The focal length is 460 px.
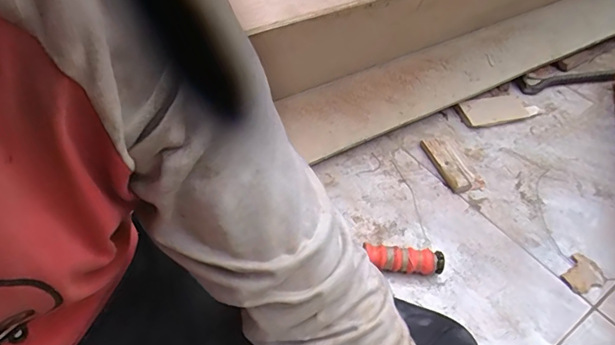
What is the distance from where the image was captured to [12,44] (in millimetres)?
172

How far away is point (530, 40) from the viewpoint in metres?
0.871

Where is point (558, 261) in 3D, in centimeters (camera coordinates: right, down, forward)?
(33.9, 12.1, 61.6)

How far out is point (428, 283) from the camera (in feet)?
1.917

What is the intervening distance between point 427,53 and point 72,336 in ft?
2.263

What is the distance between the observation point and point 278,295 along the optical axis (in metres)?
0.275

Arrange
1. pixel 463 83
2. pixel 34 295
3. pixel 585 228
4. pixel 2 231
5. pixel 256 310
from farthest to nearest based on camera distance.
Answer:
pixel 463 83 > pixel 585 228 > pixel 256 310 > pixel 34 295 > pixel 2 231

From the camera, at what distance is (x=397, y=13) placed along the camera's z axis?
63.3 cm

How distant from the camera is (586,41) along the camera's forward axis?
2.955 ft

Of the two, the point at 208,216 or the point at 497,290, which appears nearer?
the point at 208,216

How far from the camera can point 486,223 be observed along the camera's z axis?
2.145 ft

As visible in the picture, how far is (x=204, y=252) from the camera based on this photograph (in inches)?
10.43

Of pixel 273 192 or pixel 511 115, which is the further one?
pixel 511 115

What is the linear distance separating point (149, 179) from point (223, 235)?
0.051 m

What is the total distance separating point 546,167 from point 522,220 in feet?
0.421

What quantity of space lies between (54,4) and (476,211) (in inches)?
24.34

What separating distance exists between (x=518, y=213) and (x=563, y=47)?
1.367 ft

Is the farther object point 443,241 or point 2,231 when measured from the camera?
point 443,241

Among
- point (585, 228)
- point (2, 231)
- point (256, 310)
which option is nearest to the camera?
point (2, 231)

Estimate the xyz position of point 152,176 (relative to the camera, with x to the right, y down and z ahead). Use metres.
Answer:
(-0.079, 0.002, 0.232)

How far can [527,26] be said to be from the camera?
34.49 inches

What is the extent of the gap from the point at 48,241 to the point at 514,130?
0.771 meters

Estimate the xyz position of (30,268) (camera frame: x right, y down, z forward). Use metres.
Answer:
(-0.128, 0.045, 0.211)
